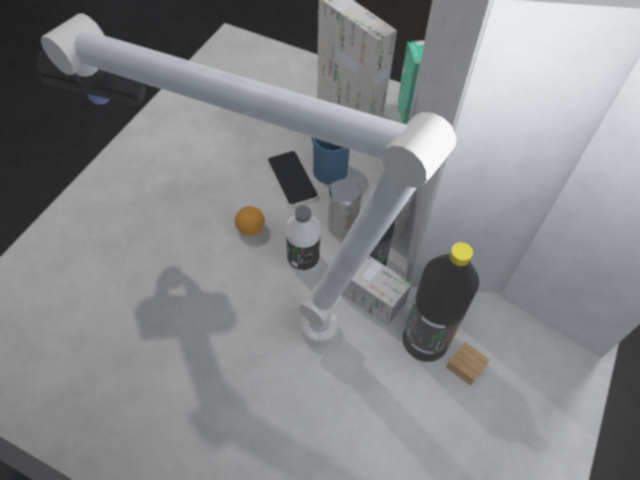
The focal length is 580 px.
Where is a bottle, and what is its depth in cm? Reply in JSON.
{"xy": [440, 304], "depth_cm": 89.0}
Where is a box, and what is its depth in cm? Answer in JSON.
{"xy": [378, 290], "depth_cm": 106.3}
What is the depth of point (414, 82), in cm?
130.3
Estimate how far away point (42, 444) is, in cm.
97.6
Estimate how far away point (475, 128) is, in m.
0.791
